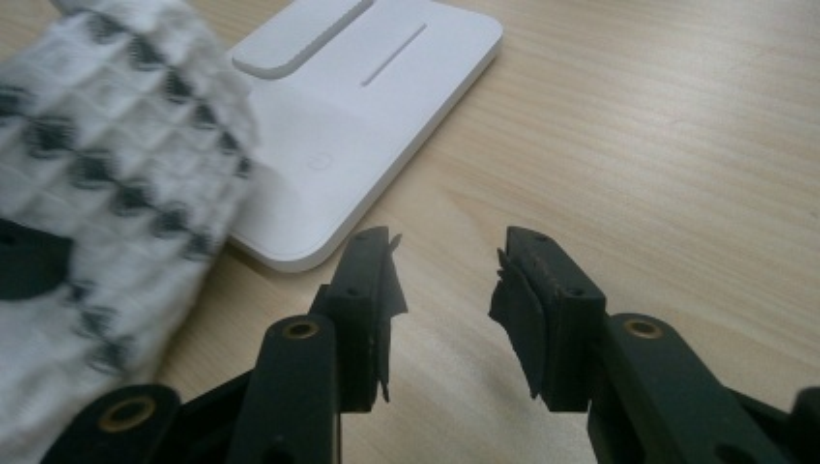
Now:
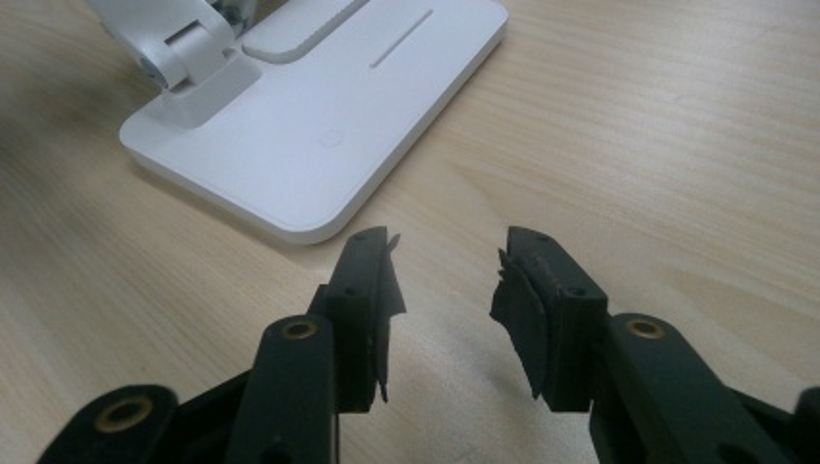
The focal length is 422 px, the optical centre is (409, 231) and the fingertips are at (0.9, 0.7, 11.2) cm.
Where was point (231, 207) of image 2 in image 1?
[219, 234]
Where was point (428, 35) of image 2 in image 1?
[421, 51]
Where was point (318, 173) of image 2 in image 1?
[306, 198]
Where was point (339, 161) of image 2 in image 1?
[328, 186]
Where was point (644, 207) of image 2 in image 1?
[636, 238]
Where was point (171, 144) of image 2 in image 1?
[165, 169]
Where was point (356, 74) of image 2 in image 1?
[347, 92]
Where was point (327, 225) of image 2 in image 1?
[315, 253]
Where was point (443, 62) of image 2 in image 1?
[436, 81]
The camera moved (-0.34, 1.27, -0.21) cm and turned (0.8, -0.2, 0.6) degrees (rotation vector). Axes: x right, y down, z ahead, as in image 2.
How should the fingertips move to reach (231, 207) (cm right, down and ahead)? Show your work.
Match in image 1: (219, 234)
Lens distortion: small
Corrected for the turn = (219, 234) rotated by (-0.8, 0.2, -0.6) degrees = (221, 242)
Parallax in y = 242 - 207 = 35 px
Pixels from centre = 242 - 231 = 11 px
Depth = (focal length * move down - pixels from centre * move ahead) / parallax = (422 * 1.27 - 11 * (-0.21)) / 35 = (535.94 - (-2.31)) / 35 = 538.25 / 35 = 15.4 cm
Right of the camera = (x - centre x) * depth / focal length = (231 - 409) * 15.4 / 422 = -6.5 cm
Down from the camera = (y - centre y) * depth / focal length = (207 - 231) * 15.4 / 422 = -0.9 cm
From the fingertips = (right, down, depth) - fingertips = (-6.5, -0.9, 15.4) - (0.9, 0.7, 11.2) = (-7.4, -1.6, 4.2) cm
If I closed now, would that point be between the fingertips? no
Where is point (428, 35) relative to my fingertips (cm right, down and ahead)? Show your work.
Match in image 1: (421, 51)
Lens distortion: small
Corrected for the turn = (421, 51) rotated by (-0.8, 0.2, -0.6) degrees = (421, 58)
Parallax in y = 58 - 35 = 23 px
Pixels from centre = 58 - 231 = -173 px
Depth = (focal length * move down - pixels from centre * move ahead) / parallax = (422 * 1.27 - (-173) * (-0.21)) / 23 = (535.94 - 36.33) / 23 = 499.61 / 23 = 21.7 cm
Right of the camera = (x - centre x) * depth / focal length = (428 - 409) * 21.7 / 422 = 1.0 cm
Down from the camera = (y - centre y) * depth / focal length = (35 - 231) * 21.7 / 422 = -10.1 cm
From the fingertips = (right, down, depth) - fingertips = (1.0, -10.1, 21.7) - (0.9, 0.7, 11.2) = (0.1, -10.8, 10.5) cm
If I closed now, would that point be between the fingertips? no
